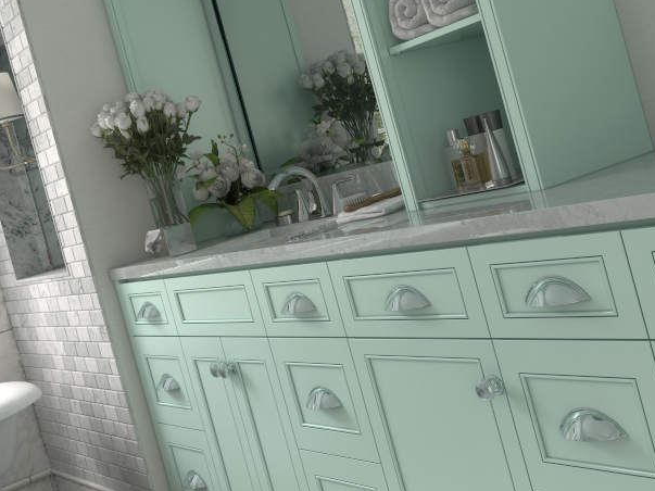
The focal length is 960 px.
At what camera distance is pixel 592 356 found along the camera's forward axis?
196cm

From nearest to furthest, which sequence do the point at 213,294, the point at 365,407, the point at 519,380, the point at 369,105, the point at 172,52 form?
the point at 519,380
the point at 365,407
the point at 213,294
the point at 369,105
the point at 172,52

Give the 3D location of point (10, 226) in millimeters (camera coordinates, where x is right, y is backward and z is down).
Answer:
(-1503, -4477, -88)

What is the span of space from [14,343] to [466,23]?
3.18m

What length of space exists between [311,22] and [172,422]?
62.6 inches

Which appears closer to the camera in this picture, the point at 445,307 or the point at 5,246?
the point at 445,307

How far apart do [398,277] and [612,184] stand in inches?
22.6

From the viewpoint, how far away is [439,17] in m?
2.47

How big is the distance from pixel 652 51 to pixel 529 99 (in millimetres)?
414

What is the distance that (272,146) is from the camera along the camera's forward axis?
394cm

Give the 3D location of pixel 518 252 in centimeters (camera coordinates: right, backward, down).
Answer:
(40, -204, 1)

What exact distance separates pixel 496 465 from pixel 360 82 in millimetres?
1571

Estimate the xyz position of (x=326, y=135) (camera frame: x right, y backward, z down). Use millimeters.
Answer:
(-4, -3630, -417)

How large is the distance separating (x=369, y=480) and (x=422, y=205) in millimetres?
767

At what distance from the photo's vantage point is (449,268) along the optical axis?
7.29ft

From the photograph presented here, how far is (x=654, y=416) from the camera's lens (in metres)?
1.89

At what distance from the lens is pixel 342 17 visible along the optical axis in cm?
337

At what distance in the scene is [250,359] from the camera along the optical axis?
3060mm

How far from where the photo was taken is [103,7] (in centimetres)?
384

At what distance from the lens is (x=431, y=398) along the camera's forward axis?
2.41 metres

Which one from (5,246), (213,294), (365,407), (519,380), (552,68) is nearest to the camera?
(519,380)

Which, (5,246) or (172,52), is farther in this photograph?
(5,246)

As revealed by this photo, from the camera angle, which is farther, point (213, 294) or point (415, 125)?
point (213, 294)
